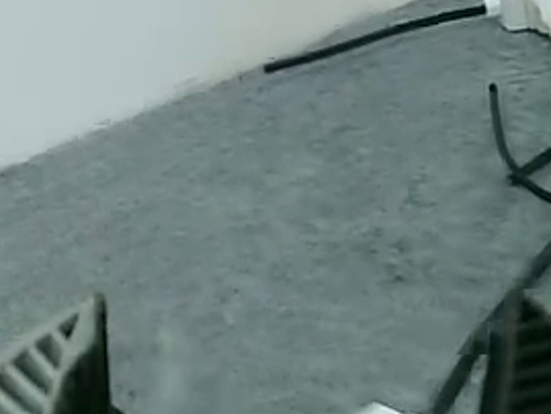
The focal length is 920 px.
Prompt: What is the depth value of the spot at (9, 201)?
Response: Measured from the camera, the spot at (9, 201) is 46.4 cm away.

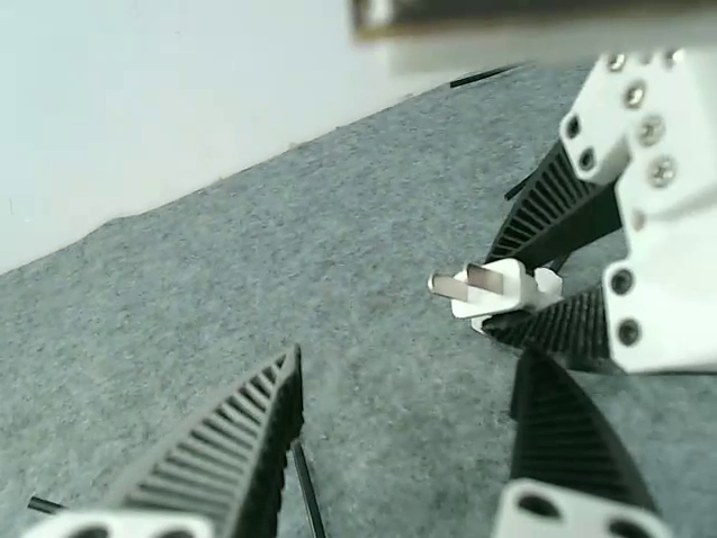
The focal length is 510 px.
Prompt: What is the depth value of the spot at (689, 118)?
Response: Measured from the camera, the spot at (689, 118) is 8.1 cm away.

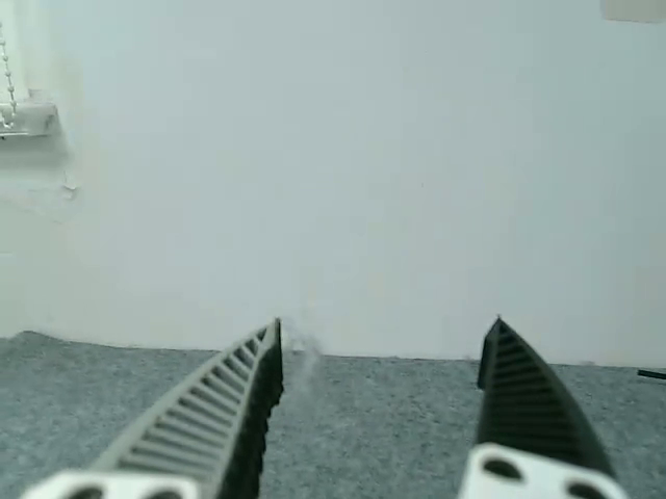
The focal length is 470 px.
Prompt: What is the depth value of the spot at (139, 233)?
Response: Measured from the camera, the spot at (139, 233) is 50.8 cm away.

